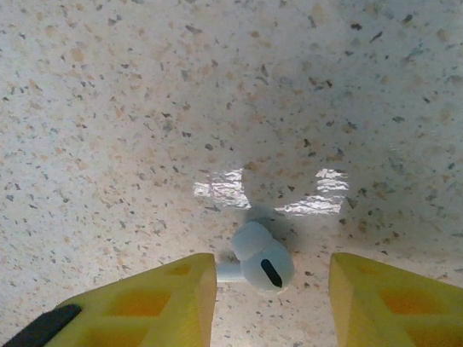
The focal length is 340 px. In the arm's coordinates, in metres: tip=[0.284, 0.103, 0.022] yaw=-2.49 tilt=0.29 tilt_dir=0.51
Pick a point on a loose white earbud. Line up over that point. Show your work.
Loose white earbud: pixel (259, 260)
Spot straight below the gripper: (276, 257)
Error right in the picture ≈ -0.005 m
Error up in the picture ≈ -0.001 m
Picture right, in the arm's axes = (cos(yaw), sin(yaw)) = (cos(-2.49), sin(-2.49)) = (-0.795, -0.606)
Picture up, in the arm's axes = (-sin(yaw), cos(yaw)) = (0.606, -0.795)
Move = error right · picture right + error up · picture up = -0.005 · (-0.795, -0.606) + (-0.001) · (0.606, -0.795) = (0.003, 0.004) m
Goal = tip + move = (0.284, 0.103) + (0.003, 0.004) = (0.287, 0.107) m
Distance to move = √(0.003² + 0.004²) = 0.005 m
Already lined up (within 0.02 m)? 0.005 < 0.02, so yes
